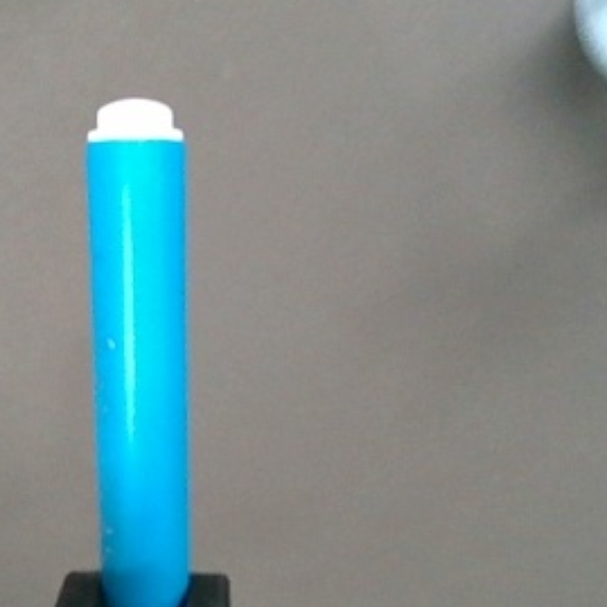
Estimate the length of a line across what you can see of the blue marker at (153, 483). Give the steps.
Actual size ≈ 1.4 cm
Opposite edges: (101, 484), (187, 483)
Size in pixels = √((187 − 101)² + (484 − 483)²) = 86 px
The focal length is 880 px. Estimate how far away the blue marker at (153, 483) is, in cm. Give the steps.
Depth = focal length × actual size / size in pixels = 880 × 1.4 / 86 = 14.3 cm
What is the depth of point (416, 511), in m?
0.423
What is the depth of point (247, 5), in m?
0.369
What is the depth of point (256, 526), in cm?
41.6
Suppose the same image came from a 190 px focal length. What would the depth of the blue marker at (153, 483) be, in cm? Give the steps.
Depth = focal length × actual size / size in pixels = 190 × 1.4 / 86 = 3.1 cm
